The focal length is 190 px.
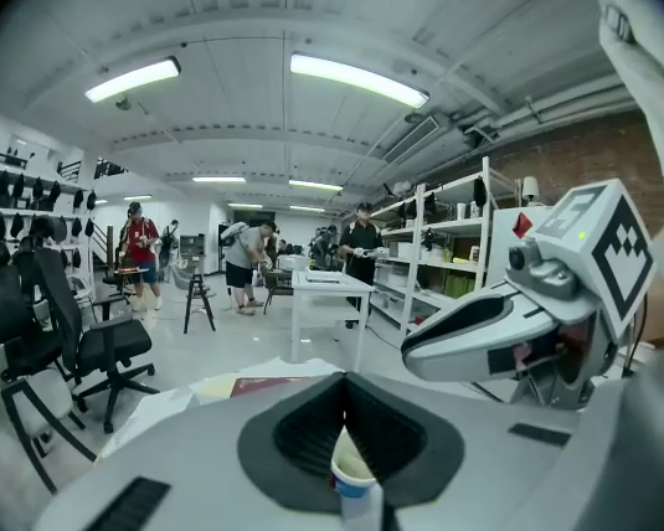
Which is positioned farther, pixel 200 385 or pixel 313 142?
pixel 313 142

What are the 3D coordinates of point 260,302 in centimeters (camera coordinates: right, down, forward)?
(-133.1, 66.4, 328.1)

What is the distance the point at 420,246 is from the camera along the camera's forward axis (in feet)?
7.16

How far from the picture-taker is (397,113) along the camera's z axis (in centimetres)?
197.9

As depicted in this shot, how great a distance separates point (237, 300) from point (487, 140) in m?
3.99

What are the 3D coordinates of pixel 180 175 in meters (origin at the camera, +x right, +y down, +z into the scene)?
(-3.908, -2.391, 3.890)

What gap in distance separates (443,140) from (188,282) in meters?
3.44

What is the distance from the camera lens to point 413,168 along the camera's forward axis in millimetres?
2841

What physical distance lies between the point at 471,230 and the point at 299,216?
162.29 inches

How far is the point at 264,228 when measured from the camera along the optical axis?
2.69 metres

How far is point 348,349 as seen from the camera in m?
1.96

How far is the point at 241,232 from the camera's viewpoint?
2611 millimetres

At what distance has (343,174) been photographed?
411.1 centimetres

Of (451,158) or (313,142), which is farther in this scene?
(313,142)

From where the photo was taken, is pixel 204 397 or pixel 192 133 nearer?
pixel 204 397

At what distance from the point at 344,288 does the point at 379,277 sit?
212.2 centimetres

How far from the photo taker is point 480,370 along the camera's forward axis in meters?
0.09
